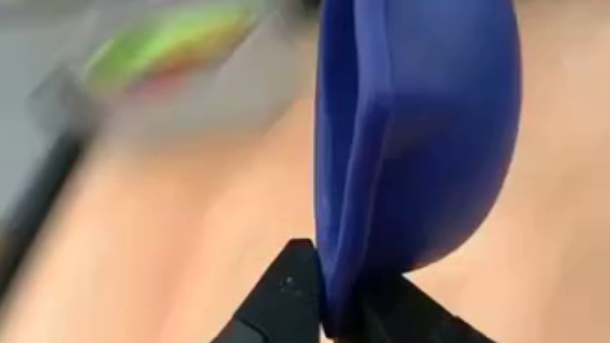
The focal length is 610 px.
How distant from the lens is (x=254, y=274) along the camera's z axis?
412 millimetres

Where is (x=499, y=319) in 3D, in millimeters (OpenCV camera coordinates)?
(107, 82, 342)

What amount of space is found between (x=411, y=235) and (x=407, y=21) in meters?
0.031

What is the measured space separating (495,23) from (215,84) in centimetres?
40.8

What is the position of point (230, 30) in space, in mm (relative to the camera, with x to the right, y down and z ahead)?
(-67, -125, 533)

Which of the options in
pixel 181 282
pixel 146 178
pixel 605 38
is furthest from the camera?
pixel 146 178

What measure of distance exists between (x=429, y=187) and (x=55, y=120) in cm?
51.6

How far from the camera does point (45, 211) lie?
1.695 feet

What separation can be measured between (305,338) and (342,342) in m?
0.022

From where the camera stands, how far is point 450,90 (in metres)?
0.083

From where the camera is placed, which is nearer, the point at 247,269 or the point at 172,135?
the point at 247,269

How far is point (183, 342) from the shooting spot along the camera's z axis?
1.281 feet

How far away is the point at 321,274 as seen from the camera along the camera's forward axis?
0.092 meters

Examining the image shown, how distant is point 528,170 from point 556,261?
0.236 feet

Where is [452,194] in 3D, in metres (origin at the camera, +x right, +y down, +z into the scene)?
(0.021, 0.003, 0.090)

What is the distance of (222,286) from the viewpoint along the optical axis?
413 mm

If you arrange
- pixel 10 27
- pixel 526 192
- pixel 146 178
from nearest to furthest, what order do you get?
pixel 526 192 < pixel 146 178 < pixel 10 27

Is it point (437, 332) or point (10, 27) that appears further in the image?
point (10, 27)

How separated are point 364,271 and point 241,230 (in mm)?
360

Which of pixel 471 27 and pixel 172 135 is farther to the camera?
pixel 172 135

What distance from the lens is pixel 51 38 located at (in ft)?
8.855

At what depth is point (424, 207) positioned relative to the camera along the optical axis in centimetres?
8.9

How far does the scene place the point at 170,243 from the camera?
45.5 centimetres
